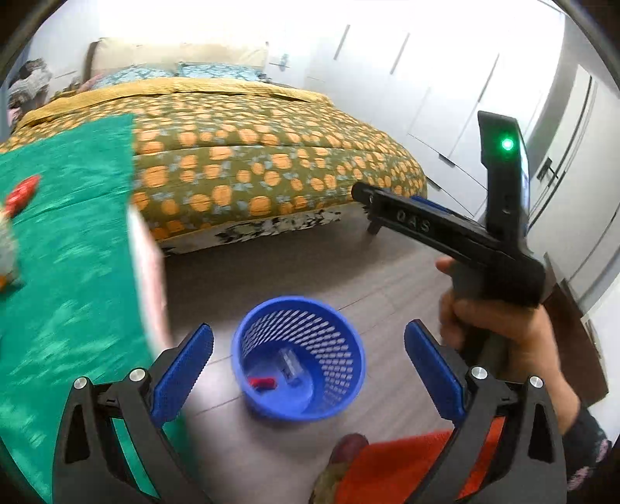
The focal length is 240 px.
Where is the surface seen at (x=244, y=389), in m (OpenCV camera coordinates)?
(-0.104, 0.207, 0.329)

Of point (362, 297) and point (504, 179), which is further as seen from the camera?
point (362, 297)

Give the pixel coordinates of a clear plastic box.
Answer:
(290, 365)

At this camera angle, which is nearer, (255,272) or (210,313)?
(210,313)

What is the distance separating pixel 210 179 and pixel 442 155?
63.49 inches

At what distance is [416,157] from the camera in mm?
1575

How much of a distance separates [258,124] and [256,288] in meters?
0.515

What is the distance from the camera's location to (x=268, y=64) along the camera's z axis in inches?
72.67

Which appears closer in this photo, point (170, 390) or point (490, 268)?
point (170, 390)

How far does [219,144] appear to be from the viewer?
46.3 centimetres

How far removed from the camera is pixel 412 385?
69.3cm

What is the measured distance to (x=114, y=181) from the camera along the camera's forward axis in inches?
10.05

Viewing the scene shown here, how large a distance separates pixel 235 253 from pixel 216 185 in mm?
436

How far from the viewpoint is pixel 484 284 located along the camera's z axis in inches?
4.56

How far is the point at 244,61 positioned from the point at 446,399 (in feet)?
8.245

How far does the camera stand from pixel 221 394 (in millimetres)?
518

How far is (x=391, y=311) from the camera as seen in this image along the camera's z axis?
0.908 metres

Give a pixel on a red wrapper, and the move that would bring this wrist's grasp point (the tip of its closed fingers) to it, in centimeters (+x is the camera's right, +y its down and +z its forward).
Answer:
(262,383), offset (-11.9, 27.8, 40.7)

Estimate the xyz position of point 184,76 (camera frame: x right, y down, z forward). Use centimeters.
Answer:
(-95.9, -140.0, 122.7)
